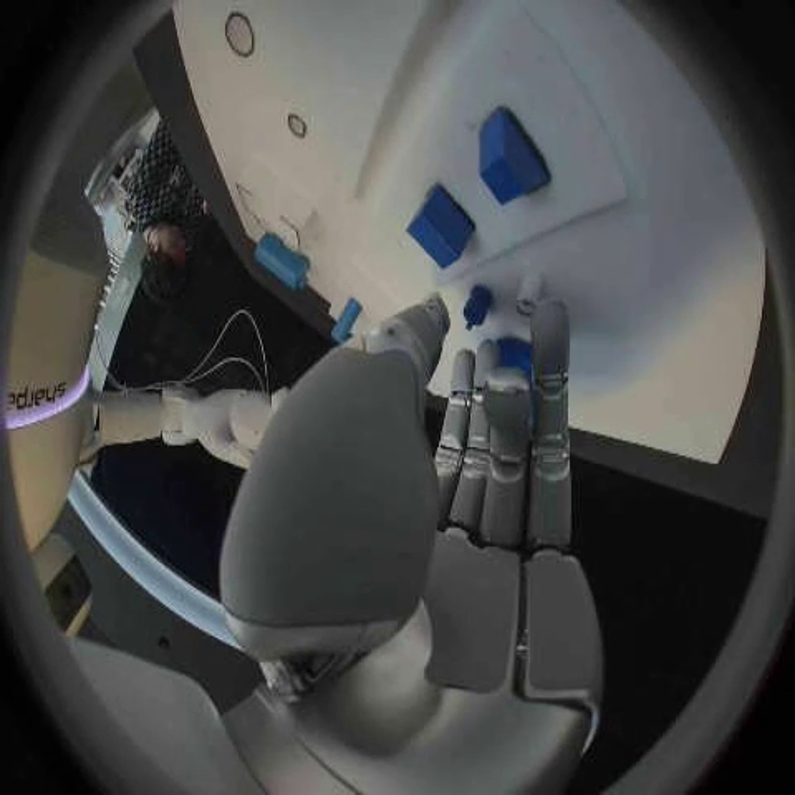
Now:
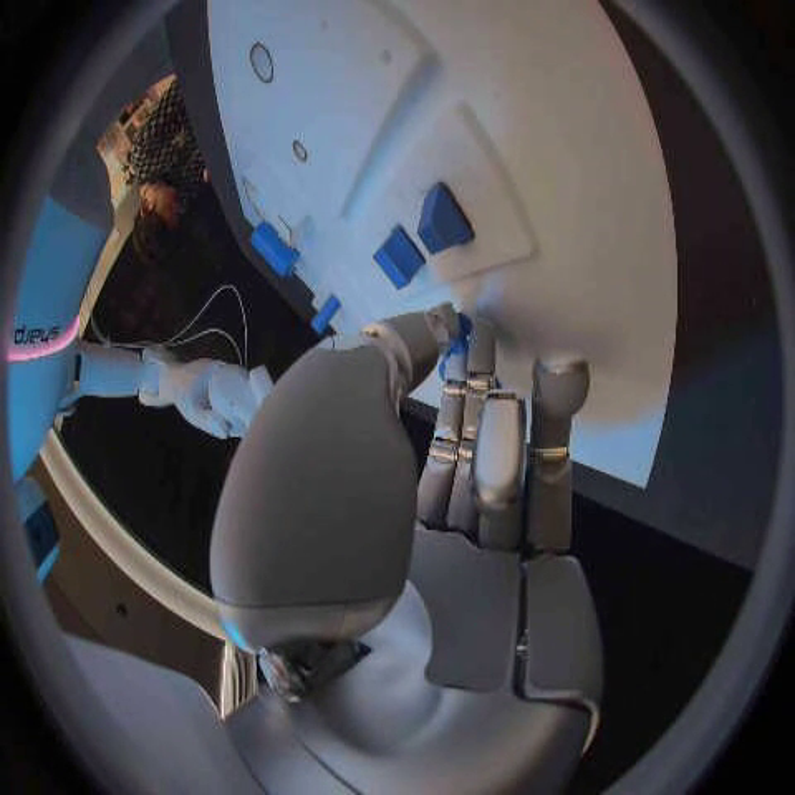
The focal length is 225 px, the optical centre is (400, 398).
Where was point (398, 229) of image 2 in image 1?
[437, 189]
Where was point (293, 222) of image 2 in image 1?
[300, 221]
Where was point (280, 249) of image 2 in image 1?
[288, 259]
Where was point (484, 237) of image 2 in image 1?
[562, 179]
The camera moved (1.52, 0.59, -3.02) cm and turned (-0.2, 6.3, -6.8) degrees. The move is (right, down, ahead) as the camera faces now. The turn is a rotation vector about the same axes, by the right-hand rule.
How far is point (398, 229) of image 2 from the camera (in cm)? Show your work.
Same point in image 1: (437, 189)
Lens distortion: too large to triangulate
Depth ≈ 10.5 cm
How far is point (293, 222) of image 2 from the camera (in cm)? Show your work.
Same point in image 1: (300, 221)
Lens distortion: too large to triangulate
Depth ≈ 16.4 cm
